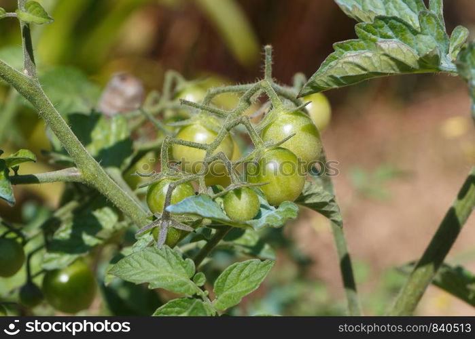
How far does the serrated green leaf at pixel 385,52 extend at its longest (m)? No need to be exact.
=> Roughly 0.06 m at its longest.
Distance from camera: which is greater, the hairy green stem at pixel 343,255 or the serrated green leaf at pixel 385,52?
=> The hairy green stem, I'd say.
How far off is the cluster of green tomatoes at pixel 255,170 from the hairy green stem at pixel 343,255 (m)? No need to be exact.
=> It comes to 0.10 m.
